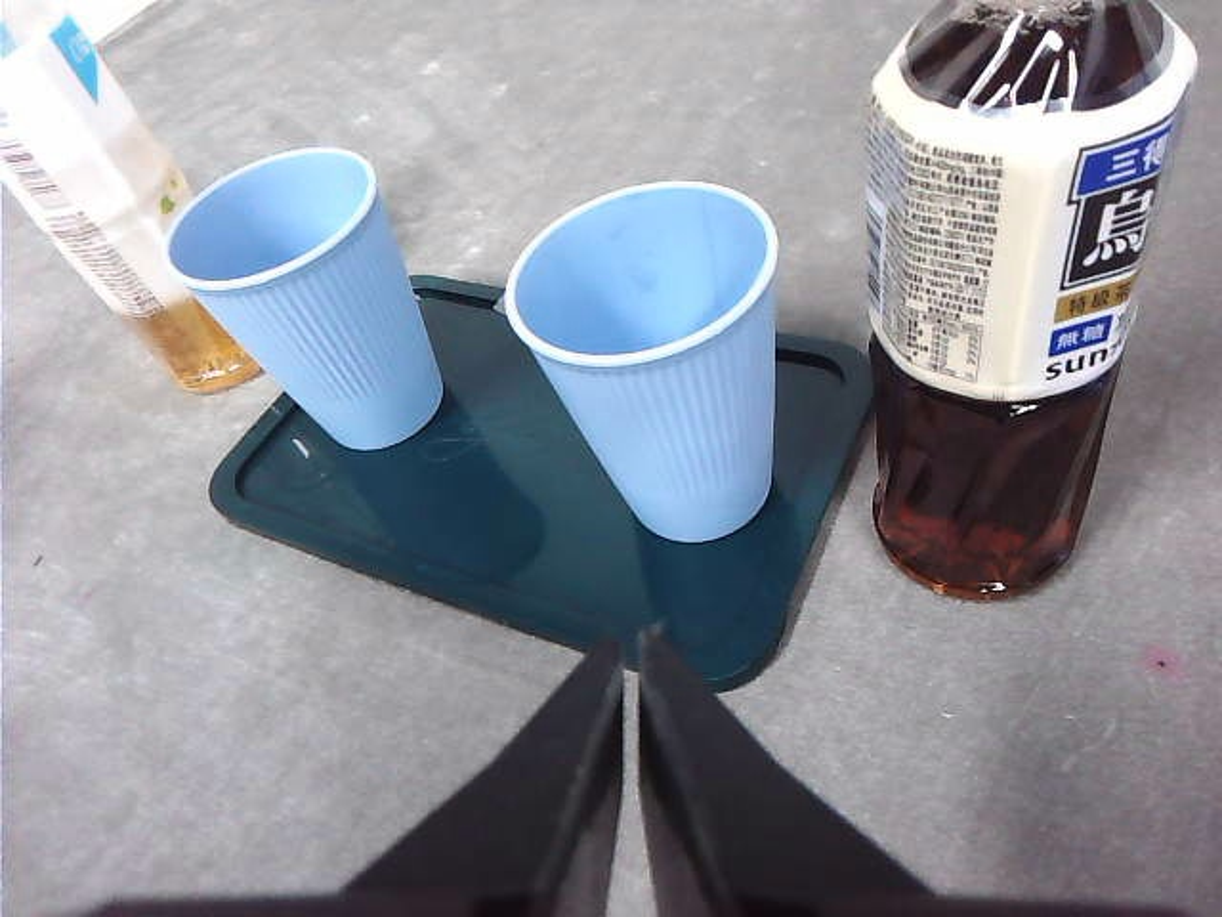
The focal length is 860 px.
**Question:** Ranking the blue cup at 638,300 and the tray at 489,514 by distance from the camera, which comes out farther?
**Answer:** the tray

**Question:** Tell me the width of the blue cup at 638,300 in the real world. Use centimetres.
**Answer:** about 7 cm

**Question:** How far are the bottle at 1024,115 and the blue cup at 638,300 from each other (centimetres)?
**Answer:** about 16 cm

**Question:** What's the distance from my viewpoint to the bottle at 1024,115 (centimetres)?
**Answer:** about 16 cm

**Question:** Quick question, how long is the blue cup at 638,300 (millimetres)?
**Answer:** about 116 mm

